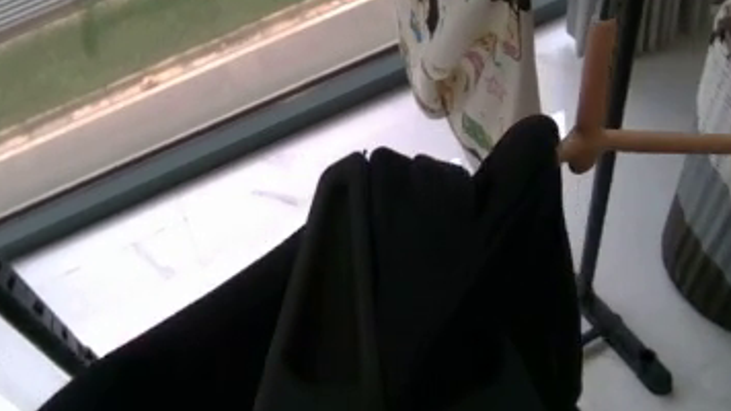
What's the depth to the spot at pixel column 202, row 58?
Depth: 145.6cm.
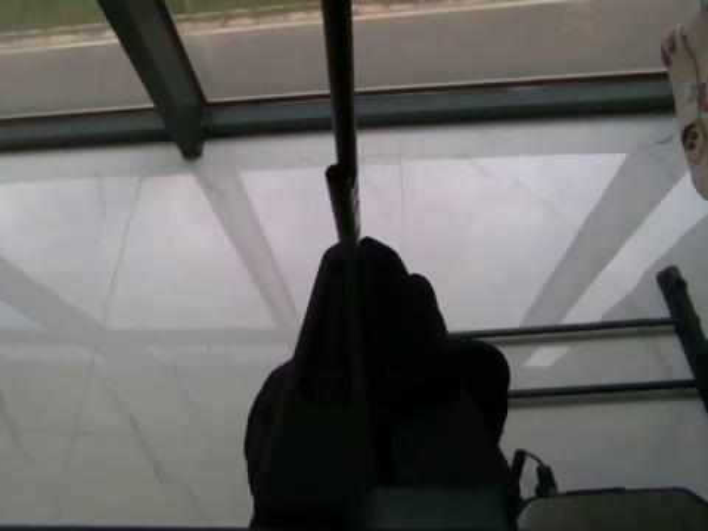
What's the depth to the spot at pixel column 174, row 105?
Depth: 124.0cm.
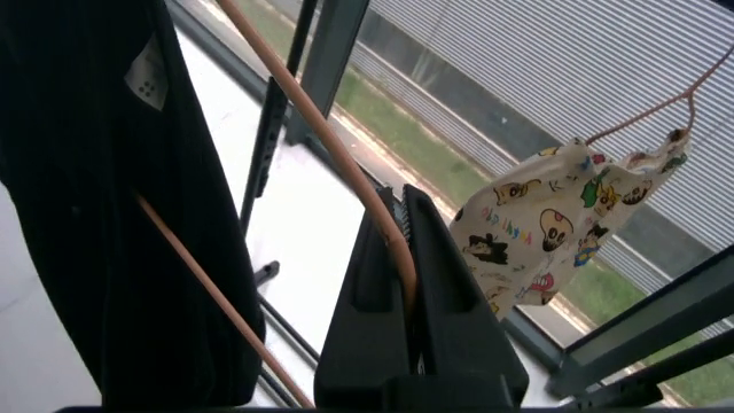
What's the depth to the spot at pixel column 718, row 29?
Depth: 86.1cm.
